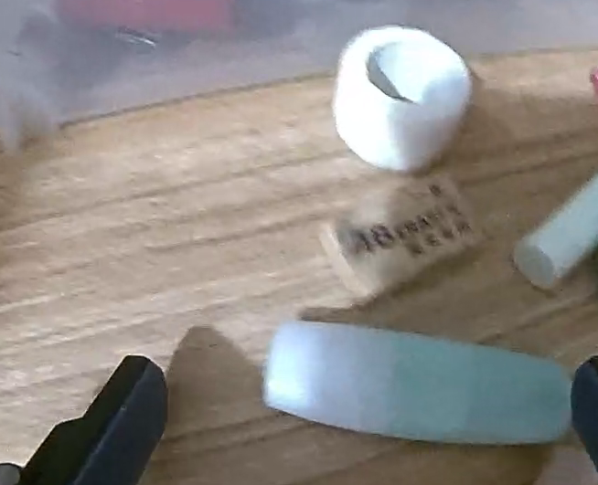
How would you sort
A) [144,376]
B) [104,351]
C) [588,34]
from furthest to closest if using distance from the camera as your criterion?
[588,34] > [104,351] > [144,376]

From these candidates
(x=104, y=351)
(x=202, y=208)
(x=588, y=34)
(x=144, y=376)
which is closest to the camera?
(x=144, y=376)

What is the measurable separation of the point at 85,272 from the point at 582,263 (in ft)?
0.46

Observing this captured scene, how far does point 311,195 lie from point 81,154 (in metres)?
0.07

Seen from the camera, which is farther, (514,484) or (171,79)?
(171,79)

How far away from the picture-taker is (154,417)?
0.355ft

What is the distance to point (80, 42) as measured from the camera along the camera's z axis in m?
0.13

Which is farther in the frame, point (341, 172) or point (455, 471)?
point (341, 172)

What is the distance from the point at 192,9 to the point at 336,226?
6.8 cm

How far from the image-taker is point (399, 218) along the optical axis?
5.56 inches

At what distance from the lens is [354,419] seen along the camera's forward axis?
0.12 meters

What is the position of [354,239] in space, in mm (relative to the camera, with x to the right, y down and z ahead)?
(14, -1, 137)

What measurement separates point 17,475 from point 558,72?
209 millimetres

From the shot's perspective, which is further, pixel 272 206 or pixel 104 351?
pixel 272 206

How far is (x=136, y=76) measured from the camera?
0.15 meters

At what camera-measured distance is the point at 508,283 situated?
0.477 feet

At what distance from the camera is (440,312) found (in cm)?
14.1

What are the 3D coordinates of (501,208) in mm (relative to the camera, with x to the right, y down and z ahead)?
(59, -10, 157)

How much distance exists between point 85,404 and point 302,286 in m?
0.06

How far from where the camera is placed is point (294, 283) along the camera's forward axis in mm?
143

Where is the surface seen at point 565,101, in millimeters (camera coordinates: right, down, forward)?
(95, -51, 181)

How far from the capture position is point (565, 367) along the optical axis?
133 millimetres
